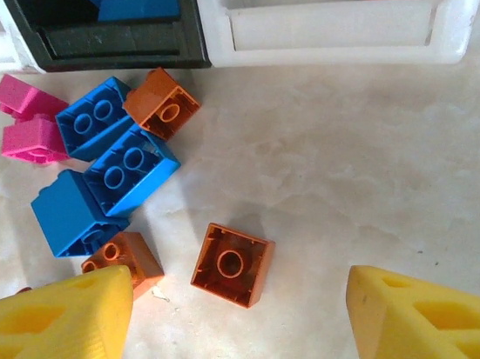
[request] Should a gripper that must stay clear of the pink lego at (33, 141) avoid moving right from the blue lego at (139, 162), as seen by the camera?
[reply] No
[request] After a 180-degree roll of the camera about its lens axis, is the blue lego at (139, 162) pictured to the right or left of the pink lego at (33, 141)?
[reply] Left
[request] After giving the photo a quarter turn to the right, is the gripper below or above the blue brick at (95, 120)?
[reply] Below
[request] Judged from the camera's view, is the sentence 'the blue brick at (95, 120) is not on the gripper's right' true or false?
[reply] True
